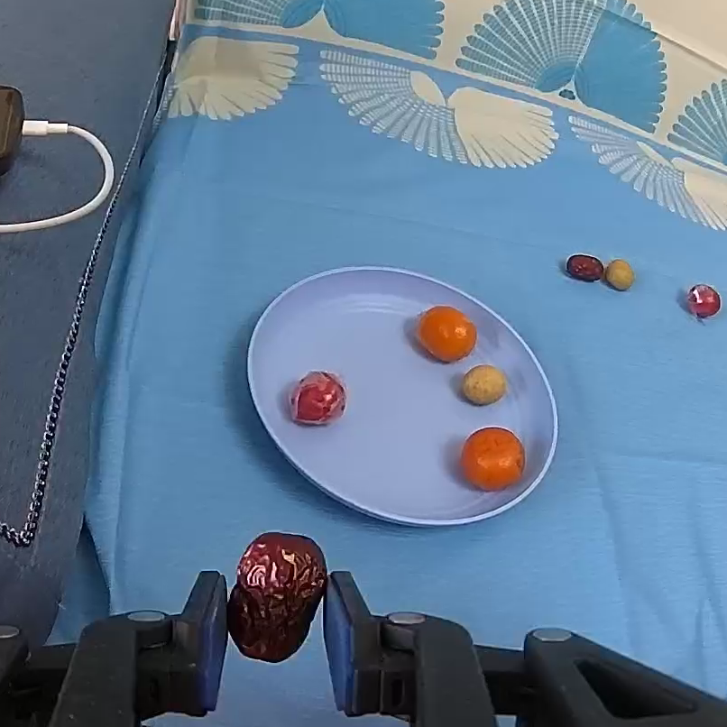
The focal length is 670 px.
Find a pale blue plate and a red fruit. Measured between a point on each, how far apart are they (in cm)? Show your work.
Pale blue plate: pixel (389, 459), depth: about 39.5 cm
Red fruit: pixel (319, 398), depth: about 38.7 cm
Difference across the image: about 5.5 cm
Depth difference = 39.5 - 38.7 = 0.8 cm
Distance = sqrt(difference across the image^2 + depth difference^2) = sqrt(5.5^2 + 0.8^2) = 5.6 cm
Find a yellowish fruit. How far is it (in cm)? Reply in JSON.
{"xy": [484, 386], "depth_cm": 41.8}
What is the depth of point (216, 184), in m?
0.533
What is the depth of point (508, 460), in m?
0.377
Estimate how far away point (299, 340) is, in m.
0.431
